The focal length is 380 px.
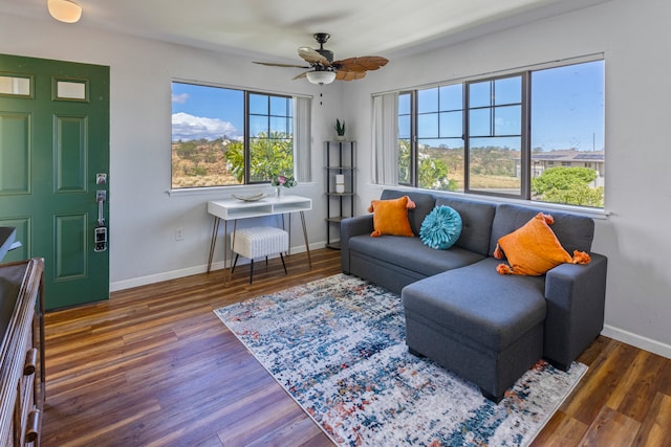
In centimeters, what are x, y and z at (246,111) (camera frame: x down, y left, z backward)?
(-134, 106, -448)

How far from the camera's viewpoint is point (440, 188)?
4.26m

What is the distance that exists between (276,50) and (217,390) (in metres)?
3.47

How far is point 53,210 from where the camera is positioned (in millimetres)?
3160

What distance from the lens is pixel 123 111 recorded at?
142 inches

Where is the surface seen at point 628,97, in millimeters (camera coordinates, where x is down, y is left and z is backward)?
(-884, -2059, -2637)

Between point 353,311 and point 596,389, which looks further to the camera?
point 353,311

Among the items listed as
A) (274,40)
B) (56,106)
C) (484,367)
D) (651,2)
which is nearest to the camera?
(484,367)

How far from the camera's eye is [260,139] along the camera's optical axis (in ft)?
15.3

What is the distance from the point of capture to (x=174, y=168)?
13.4ft

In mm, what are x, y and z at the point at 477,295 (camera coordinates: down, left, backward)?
(445, -874, -2309)

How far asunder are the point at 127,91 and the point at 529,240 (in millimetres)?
3783

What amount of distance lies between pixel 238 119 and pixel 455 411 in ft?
12.4

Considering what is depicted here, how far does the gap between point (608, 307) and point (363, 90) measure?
3641 millimetres

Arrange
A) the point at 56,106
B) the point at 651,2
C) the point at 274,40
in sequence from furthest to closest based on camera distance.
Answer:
1. the point at 274,40
2. the point at 56,106
3. the point at 651,2

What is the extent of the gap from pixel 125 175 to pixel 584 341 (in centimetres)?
411

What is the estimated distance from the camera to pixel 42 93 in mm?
3029

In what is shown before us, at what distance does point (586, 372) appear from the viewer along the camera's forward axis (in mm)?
2348

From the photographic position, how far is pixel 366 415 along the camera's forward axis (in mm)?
1968

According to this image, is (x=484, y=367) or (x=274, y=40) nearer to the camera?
(x=484, y=367)

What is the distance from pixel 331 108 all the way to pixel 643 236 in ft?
12.5

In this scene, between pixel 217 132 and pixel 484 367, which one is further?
pixel 217 132

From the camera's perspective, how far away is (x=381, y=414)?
77.7 inches
